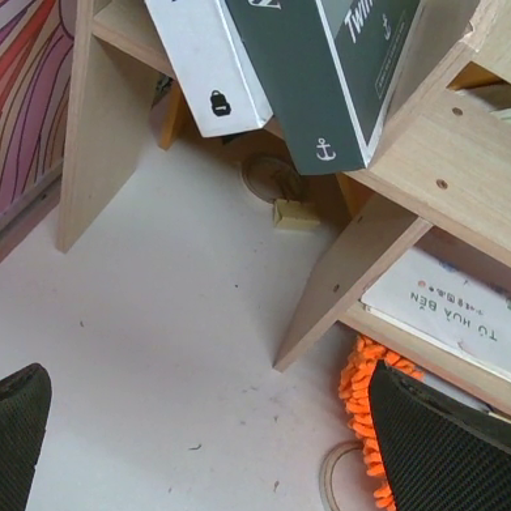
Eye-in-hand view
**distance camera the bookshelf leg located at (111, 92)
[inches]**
The depth is 15.7 inches.

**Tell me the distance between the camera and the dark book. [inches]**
Roughly 9.1 inches.

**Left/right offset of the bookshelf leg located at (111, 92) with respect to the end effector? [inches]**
That's 3.1 inches left.

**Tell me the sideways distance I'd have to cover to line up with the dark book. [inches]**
From here, 2.1 inches right.

